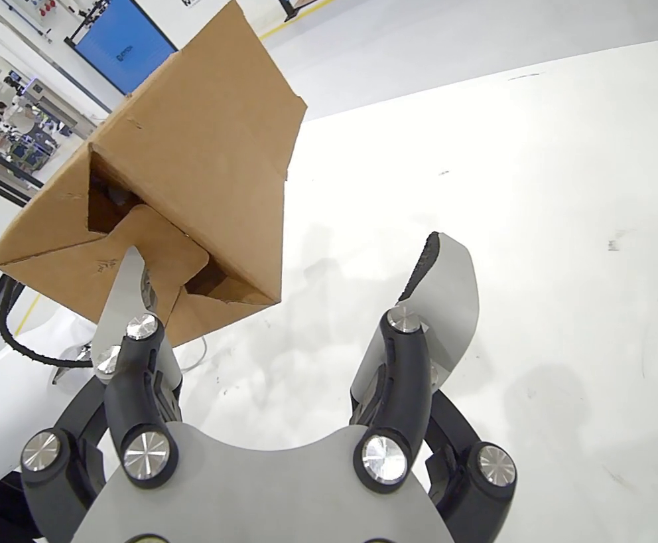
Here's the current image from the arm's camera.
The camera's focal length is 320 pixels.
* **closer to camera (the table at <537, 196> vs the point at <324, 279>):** The table at <537, 196>.
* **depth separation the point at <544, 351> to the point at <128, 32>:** 2288 millimetres.
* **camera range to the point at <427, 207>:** 352 millimetres.
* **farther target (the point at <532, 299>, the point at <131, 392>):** The point at <532, 299>.
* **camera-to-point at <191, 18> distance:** 2452 millimetres.
